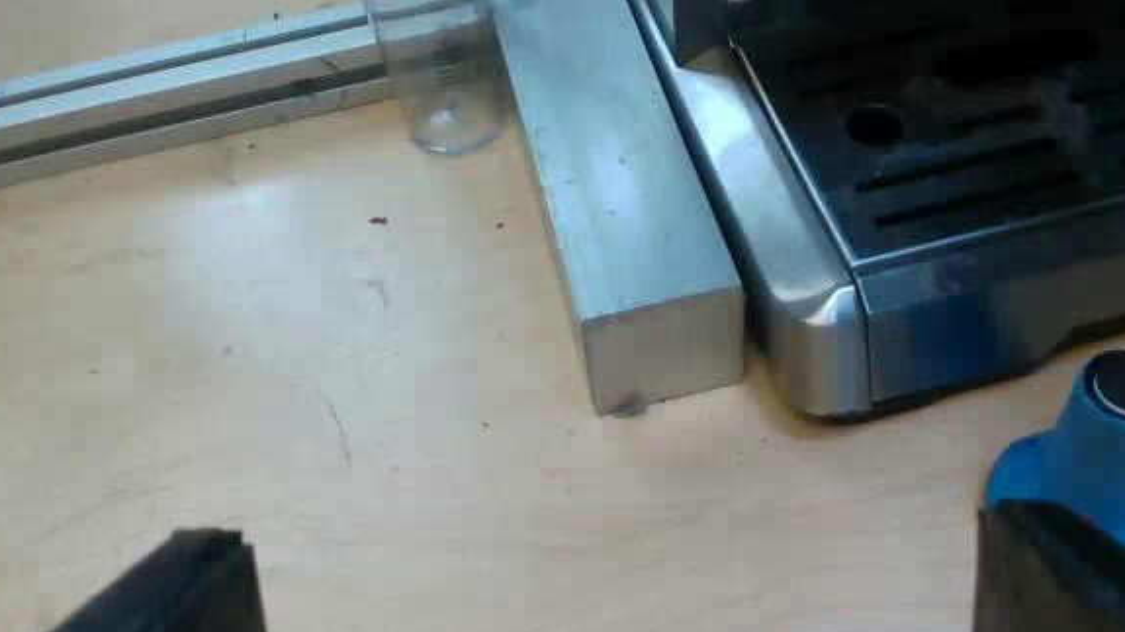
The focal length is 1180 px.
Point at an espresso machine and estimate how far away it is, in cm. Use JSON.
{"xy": [963, 135], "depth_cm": 37.7}
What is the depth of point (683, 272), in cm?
36.2
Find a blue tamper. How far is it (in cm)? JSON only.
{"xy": [1096, 452], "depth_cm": 30.6}
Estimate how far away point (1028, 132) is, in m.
0.375
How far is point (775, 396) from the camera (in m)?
0.391
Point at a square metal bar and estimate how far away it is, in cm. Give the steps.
Pixel: (601, 173)
Opposite edges: (525, 133), (663, 96)
Size in pixels = sqrt((663 - 525)^2 + (133 - 96)^2) = 143 px
Actual size ≈ 5.0 cm
Depth = focal length * actual size / size in pixels = 1180 * 5.0 / 143 = 41.3 cm
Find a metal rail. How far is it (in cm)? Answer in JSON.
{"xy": [161, 87], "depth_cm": 47.7}
